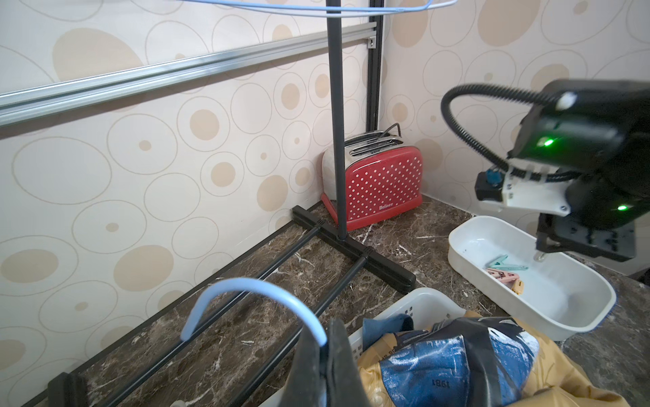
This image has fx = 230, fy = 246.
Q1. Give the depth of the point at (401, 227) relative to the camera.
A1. 642 millimeters

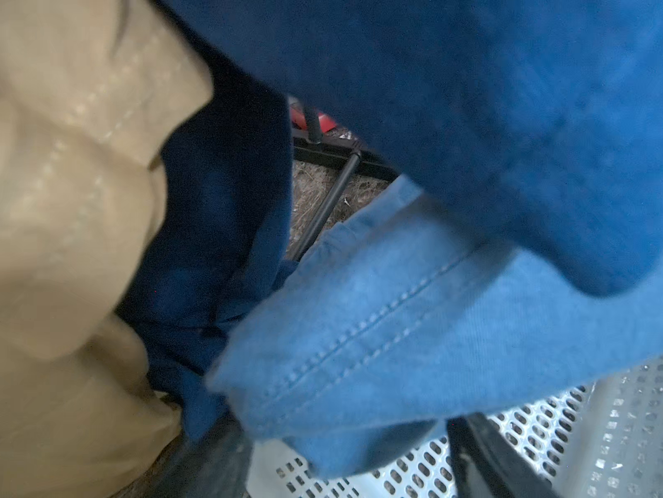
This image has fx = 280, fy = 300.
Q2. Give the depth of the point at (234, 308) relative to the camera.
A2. 258 millimeters

